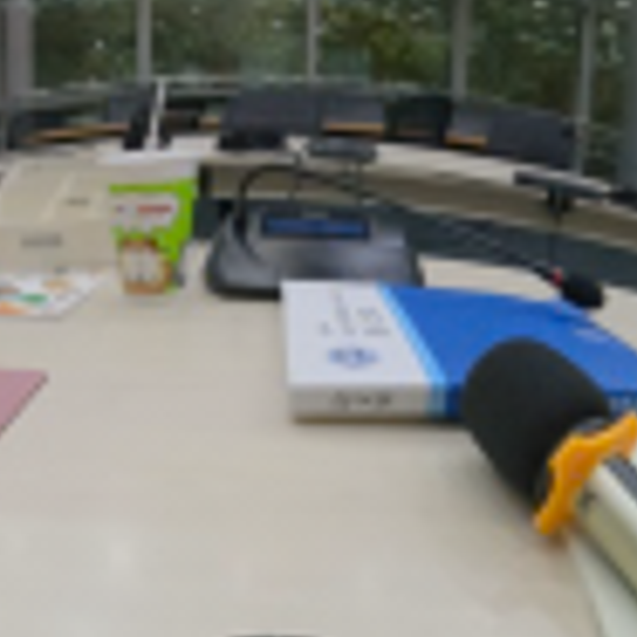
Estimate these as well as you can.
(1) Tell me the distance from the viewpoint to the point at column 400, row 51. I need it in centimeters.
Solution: 500.1
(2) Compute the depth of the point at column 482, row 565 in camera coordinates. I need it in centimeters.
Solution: 25.3
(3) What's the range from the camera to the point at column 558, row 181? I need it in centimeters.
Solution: 164.1
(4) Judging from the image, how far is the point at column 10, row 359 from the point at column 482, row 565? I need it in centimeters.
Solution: 37.0
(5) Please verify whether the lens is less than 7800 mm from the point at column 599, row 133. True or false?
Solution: True.
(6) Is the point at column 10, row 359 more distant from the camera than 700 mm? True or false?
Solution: False.
